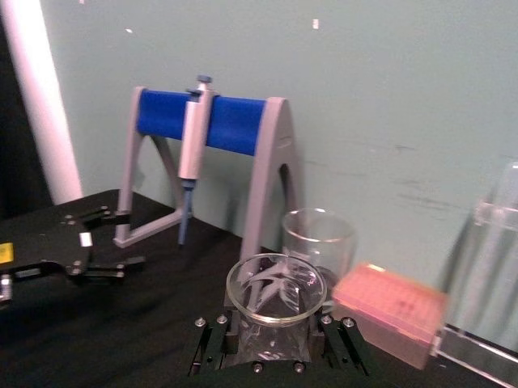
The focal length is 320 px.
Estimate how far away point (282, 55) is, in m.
0.45
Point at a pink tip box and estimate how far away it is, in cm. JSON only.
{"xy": [398, 313], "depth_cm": 35.6}
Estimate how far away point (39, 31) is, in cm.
82.8
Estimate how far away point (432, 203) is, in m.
0.38
